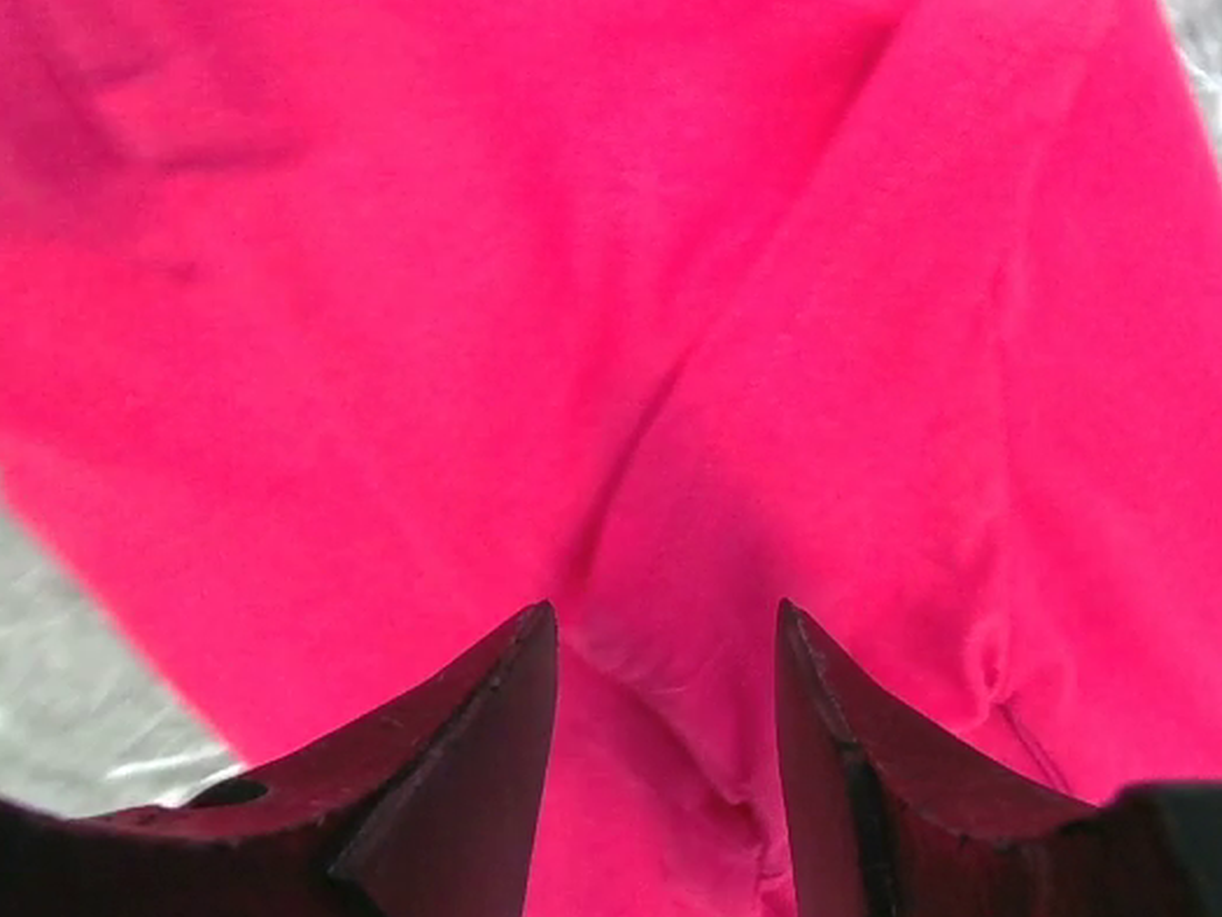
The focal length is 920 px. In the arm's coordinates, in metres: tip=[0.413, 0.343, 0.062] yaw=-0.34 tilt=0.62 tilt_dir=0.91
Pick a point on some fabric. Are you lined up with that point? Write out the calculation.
Fabric: at (388, 302)
Spot straight below the gripper: (631, 554)
Gap right in the image ≈ -0.041 m
Gap up in the image ≈ 0.051 m
Image right, in the arm's axes = (cos(yaw), sin(yaw)) = (cos(-0.34), sin(-0.34)) = (0.943, -0.333)
Image up, in the arm's axes = (-sin(yaw), cos(yaw)) = (0.333, 0.943)
Move = gap right × image right + gap up × image up = -0.041 × (0.943, -0.333) + 0.051 × (0.333, 0.943) = (-0.022, 0.062) m
Target = tip + move = (0.413, 0.343) + (-0.022, 0.062) = (0.391, 0.405) m
Length of the move = √((-0.022)² + 0.062²) = 0.066 m
Lined up (within 0.02 m)? 0.066 ≥ 0.02, so no
